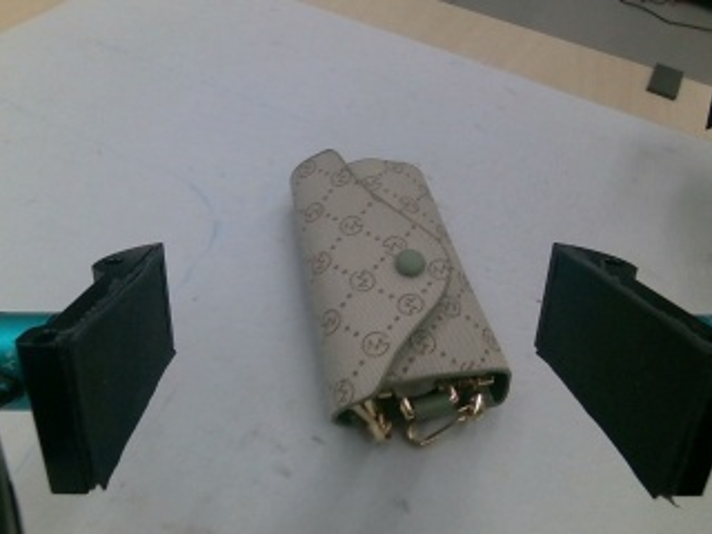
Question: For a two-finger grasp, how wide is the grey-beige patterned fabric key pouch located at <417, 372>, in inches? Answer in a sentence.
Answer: Width-wise, the grey-beige patterned fabric key pouch located at <417, 372> comes in at 2.2 inches.

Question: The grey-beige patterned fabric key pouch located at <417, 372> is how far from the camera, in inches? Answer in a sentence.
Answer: The estimated depth of the grey-beige patterned fabric key pouch located at <417, 372> from the camera is 5.8 inches.

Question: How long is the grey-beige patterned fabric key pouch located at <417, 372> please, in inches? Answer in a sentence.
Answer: Tip to tip, the grey-beige patterned fabric key pouch located at <417, 372> measures about 4.5 inches.

